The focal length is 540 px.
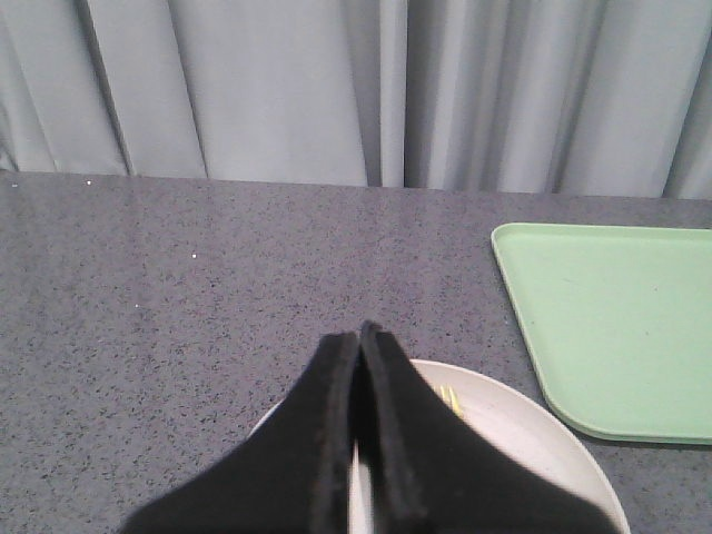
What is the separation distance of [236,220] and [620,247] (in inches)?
15.24

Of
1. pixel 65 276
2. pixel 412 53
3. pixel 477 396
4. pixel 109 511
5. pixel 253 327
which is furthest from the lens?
pixel 412 53

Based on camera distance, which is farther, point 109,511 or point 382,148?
point 382,148

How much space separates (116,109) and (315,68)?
0.233m

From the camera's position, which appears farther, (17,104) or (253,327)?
(17,104)

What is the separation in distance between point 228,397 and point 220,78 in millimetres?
378

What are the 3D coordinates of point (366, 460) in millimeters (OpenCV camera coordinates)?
(2, 38, 96)

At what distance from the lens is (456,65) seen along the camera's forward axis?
1.930 ft

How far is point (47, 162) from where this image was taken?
669mm

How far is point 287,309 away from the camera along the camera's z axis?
0.447 metres

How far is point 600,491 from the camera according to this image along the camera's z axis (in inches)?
11.15

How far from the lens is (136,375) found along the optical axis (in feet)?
1.247

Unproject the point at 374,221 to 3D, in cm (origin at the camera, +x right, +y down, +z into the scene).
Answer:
(1.9, -2.2, 58.2)

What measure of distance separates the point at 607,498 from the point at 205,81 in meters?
0.540

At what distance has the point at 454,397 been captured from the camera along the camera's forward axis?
0.350 meters

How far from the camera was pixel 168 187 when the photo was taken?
2.107 feet

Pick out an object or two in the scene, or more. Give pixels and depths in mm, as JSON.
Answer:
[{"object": "plate", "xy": [523, 427], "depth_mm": 330}]

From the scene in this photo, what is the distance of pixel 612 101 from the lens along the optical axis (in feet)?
2.024
